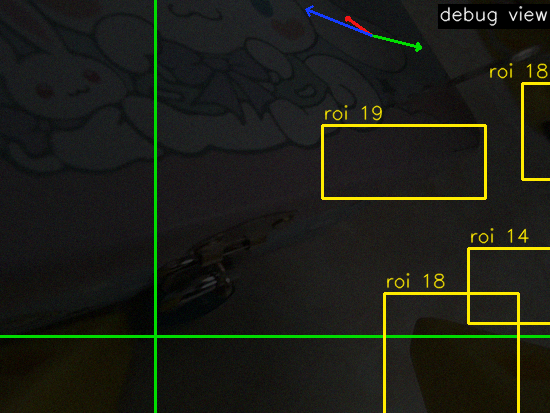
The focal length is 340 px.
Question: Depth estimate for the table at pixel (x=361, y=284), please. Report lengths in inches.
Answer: ~6.0 inches

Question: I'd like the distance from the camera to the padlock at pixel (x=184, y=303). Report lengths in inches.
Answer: ~3.4 inches

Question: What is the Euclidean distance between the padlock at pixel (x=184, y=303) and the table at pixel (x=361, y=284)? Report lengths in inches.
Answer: ~3.6 inches

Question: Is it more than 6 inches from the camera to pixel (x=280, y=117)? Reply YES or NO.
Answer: NO

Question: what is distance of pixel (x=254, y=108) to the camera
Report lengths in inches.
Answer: ~2.4 inches

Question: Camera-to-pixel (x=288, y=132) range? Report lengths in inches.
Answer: ~2.5 inches

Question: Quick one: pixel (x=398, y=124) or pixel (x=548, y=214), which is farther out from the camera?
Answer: pixel (x=548, y=214)

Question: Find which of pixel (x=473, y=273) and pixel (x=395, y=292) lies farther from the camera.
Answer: pixel (x=473, y=273)

